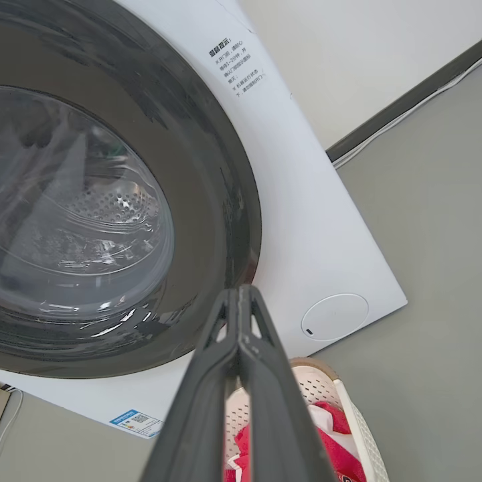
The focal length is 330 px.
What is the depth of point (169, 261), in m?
0.435
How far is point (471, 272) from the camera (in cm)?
54.7
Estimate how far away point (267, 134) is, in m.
0.358
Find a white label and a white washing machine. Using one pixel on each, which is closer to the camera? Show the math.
White label: pixel (239, 67), depth ≈ 31.5 cm
White washing machine: pixel (69, 171), depth ≈ 40.2 cm
Depths: 31.5 < 40.2
Answer: white label
